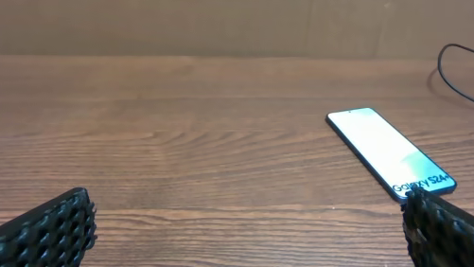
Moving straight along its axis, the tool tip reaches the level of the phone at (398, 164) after 21 centimeters.
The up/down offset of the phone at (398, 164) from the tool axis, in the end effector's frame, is 15 centimeters down.
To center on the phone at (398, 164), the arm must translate right.
